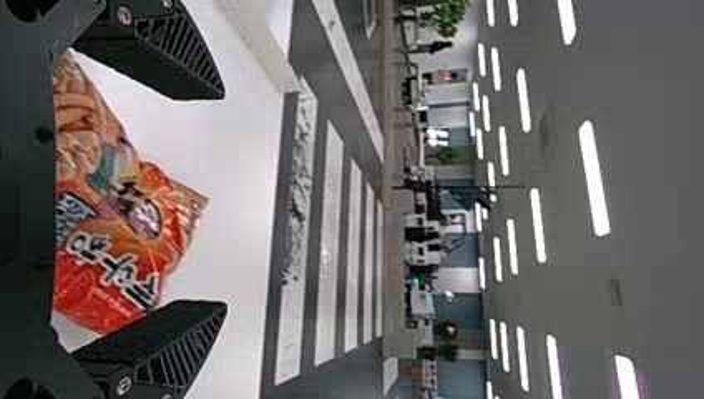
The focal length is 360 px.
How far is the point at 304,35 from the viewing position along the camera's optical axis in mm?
2986

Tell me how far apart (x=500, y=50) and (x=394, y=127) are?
3.86 meters

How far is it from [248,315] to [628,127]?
379.3 centimetres

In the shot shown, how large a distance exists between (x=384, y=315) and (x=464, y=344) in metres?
8.30

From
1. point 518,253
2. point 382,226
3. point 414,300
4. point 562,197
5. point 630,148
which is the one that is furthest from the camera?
point 414,300

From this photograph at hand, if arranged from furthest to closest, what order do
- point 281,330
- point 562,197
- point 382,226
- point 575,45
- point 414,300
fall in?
point 414,300, point 382,226, point 562,197, point 575,45, point 281,330

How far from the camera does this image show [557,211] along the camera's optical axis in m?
5.21

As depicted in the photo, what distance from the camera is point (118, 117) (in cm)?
35.4

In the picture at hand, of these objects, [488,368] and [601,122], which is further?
[488,368]

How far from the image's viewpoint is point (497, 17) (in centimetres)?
881.2

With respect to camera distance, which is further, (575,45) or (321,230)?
(575,45)

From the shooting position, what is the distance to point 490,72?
32.969ft

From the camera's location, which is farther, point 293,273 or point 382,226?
point 382,226

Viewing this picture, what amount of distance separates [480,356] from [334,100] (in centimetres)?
1228.4

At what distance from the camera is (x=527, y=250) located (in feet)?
23.21

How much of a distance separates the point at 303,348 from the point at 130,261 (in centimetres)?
268.2

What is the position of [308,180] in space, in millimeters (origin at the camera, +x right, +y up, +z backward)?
(-406, 143, -2956)

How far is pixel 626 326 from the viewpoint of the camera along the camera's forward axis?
10.891 ft

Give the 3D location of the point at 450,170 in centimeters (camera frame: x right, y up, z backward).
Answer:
(364.1, 107.6, -1411.6)

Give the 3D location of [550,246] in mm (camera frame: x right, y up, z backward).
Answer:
(2984, -758, -5557)

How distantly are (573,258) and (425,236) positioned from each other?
494.6cm

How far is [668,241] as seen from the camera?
105.72 inches

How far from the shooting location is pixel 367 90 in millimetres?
5577
